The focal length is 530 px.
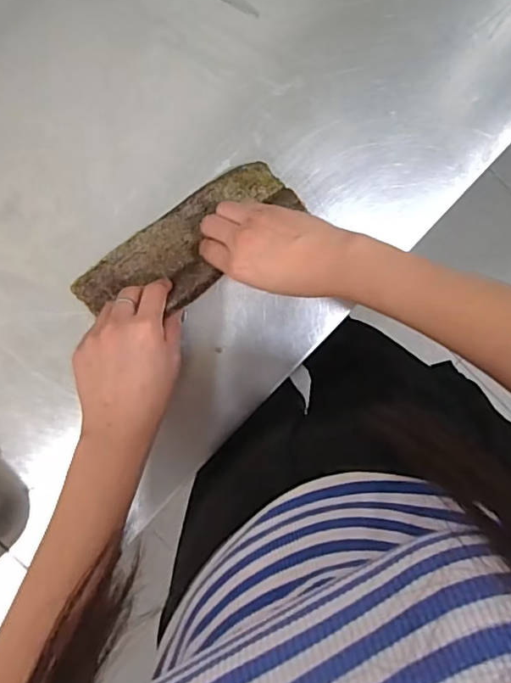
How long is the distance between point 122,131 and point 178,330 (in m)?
0.185

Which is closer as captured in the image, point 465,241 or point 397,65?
point 397,65

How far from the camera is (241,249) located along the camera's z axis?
1.302 ft

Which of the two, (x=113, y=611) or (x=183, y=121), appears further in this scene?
(x=183, y=121)

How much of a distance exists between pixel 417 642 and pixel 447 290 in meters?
0.226

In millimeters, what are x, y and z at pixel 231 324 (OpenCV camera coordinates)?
(-21, -19, 488)

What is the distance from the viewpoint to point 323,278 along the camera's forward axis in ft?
1.249

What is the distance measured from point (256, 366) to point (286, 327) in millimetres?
44

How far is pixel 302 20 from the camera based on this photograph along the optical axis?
0.438m

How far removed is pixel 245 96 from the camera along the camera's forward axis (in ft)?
1.475

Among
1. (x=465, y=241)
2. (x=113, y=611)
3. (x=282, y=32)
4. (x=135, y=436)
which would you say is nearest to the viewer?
(x=113, y=611)

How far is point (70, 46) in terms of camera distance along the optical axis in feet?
1.443

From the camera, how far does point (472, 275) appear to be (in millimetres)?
335

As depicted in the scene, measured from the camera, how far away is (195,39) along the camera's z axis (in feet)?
1.443

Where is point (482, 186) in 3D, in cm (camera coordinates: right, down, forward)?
(51.1, -34.9, 112.2)

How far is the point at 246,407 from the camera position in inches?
19.32

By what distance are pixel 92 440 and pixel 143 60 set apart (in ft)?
1.056

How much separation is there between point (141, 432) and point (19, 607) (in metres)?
0.116

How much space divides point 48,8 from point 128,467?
393 mm

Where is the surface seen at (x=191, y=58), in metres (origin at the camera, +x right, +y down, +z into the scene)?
(-0.058, -0.256, 0.442)

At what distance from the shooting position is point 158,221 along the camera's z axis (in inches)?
18.47

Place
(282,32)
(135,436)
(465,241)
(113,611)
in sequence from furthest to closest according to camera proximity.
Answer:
(465,241), (282,32), (135,436), (113,611)
